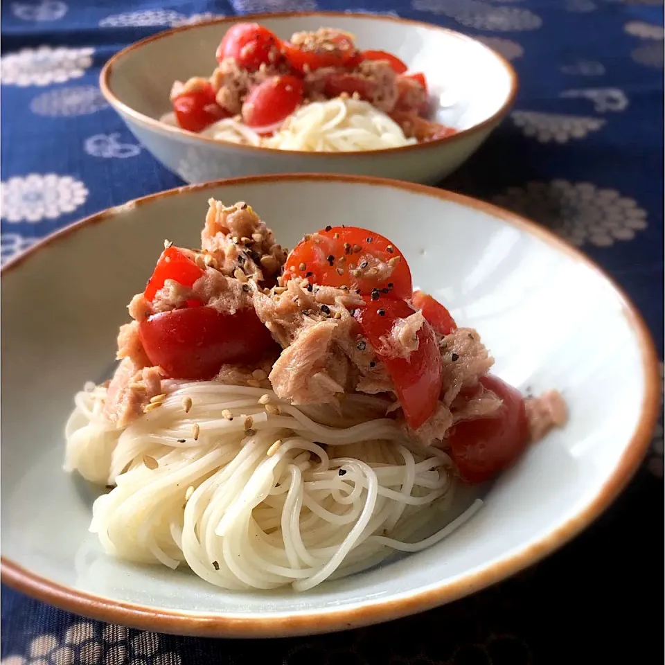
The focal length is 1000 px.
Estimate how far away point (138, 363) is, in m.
0.311
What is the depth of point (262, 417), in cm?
30.1
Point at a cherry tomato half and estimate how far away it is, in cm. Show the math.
Position in the image: (202, 341)
Edge pixels: (143, 343), (270, 337)
Size in the image = √((270 − 143)² + (343 − 337)²) = 127 px
Actual size ≈ 3.9 cm
Distance = focal length × actual size ÷ size in the image = 1000 × 3.9 ÷ 127 = 30.7 cm
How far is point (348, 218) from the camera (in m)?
0.364
